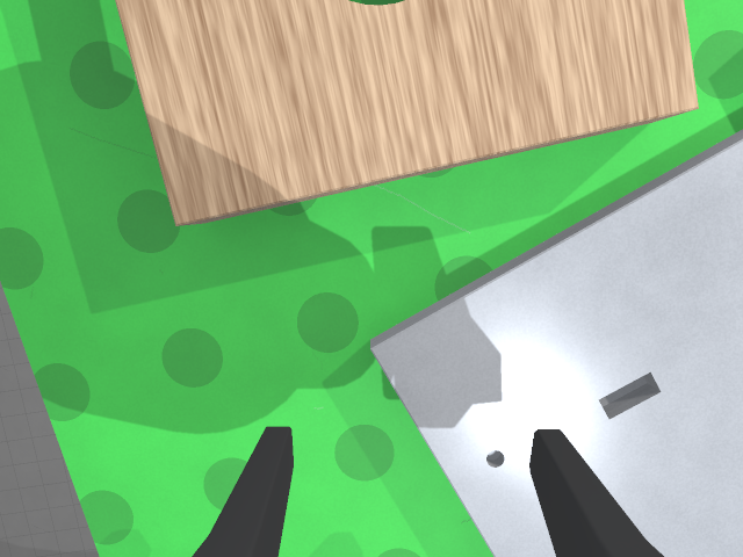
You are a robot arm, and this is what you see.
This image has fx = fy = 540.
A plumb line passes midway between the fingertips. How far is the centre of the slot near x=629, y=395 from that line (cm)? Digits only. 7
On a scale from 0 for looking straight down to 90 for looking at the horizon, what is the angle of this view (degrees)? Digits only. 8
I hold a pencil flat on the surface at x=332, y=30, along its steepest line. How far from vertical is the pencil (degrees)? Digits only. 90
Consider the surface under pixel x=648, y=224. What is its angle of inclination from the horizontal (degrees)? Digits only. 0
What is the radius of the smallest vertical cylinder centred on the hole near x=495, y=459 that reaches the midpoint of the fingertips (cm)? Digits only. 3
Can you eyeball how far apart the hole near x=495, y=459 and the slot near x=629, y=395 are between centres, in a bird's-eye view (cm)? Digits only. 4
